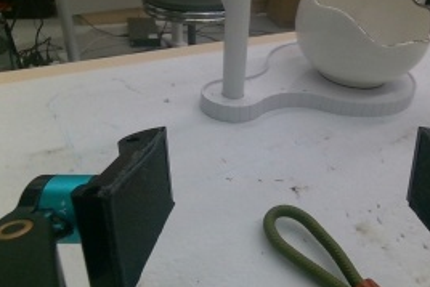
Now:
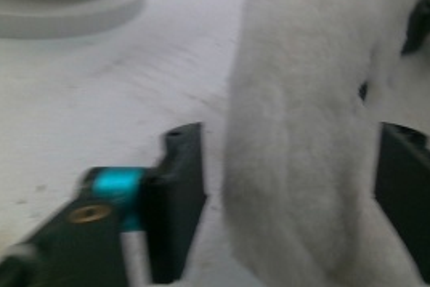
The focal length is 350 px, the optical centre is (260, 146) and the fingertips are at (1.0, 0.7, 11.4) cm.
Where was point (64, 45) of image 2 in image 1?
[368, 122]
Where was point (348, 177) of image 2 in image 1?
out of view
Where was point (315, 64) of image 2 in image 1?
out of view
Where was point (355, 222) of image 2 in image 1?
out of view
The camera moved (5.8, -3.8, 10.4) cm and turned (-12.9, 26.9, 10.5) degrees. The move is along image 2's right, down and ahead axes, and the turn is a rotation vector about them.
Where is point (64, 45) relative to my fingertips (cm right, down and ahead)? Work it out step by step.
Match in image 1: (368, 122)
Lens distortion: small
Corrected for the turn = (368, 122) rotated by (12.9, -26.9, -10.5) degrees = (187, 36)
Shift in x = 187 - 64 = 123 px
Pixels from centre = 187 - 260 = -73 px
Depth = (focal length × move right - pixels from centre × move ahead) / shift = (350 × 5.8 - (-73) × 10.4) / 123 = (2030 - (-759.2)) / 123 = 2789.2 / 123 = 22.7 cm
Right of the camera = (x - centre x) × depth / focal length = (64 - 260) × 22.7 / 350 = -12.7 cm
Down from the camera = (y - centre y) × depth / focal length = (45 - 146) × 22.7 / 350 = -6.6 cm
From the fingertips = (right, down, depth) - fingertips = (-12.7, -6.6, 22.7) - (1.0, 0.7, 11.4) = (-13.7, -7.3, 11.3) cm
If I closed now, would that point be between the fingertips? no
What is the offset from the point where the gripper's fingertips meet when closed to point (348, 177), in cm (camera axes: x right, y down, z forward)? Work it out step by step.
Match in image 1: out of view, so can't triangulate
Depth ≈ 11.2 cm
Right of the camera = (x - centre x) × depth / focal length = (348 - 260) × 11.2 / 350 = 2.8 cm
Down from the camera = (y - centre y) × depth / focal length = (177 - 146) × 11.2 / 350 = 1.0 cm
From the fingertips = (right, down, depth) - fingertips = (2.8, 1.0, 11.2) - (1.0, 0.7, 11.4) = (1.8, 0.3, -0.2) cm
If I closed now, would that point be between the fingertips? yes
